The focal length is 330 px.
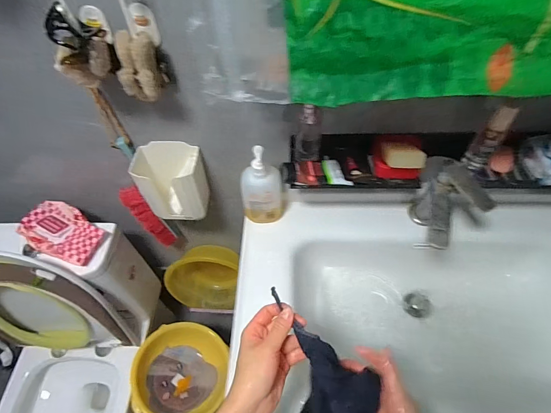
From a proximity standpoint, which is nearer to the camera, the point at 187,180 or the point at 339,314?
the point at 187,180

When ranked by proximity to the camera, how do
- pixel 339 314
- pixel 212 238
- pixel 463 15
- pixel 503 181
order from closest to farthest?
pixel 463 15, pixel 503 181, pixel 339 314, pixel 212 238

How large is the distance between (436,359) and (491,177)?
1.313ft

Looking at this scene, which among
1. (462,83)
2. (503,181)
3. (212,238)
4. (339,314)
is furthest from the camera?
(212,238)

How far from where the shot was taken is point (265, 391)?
0.342 meters

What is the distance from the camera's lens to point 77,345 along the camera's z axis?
0.977 meters

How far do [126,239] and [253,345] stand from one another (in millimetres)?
640

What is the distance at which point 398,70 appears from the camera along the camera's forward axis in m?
0.380

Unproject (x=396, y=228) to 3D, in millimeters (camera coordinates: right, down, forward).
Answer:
(281, 51, 777)

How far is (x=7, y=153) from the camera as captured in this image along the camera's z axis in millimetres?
882

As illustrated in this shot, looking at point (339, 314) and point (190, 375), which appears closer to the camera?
point (339, 314)

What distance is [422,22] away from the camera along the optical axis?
13.74 inches

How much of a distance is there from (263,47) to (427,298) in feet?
2.216

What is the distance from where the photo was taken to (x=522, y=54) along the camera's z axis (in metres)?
0.365

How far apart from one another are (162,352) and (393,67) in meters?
1.076

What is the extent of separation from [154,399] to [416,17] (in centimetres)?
112.4

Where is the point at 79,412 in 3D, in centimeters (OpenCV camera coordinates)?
(-62.9, 65.9, 101.4)

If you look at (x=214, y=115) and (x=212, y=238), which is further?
(x=212, y=238)

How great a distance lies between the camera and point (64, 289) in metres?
0.750

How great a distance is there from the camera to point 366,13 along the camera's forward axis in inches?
13.45

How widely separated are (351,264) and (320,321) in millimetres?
163

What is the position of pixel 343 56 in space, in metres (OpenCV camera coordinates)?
(0.075, -0.168, 0.368)

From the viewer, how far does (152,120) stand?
64.8 centimetres
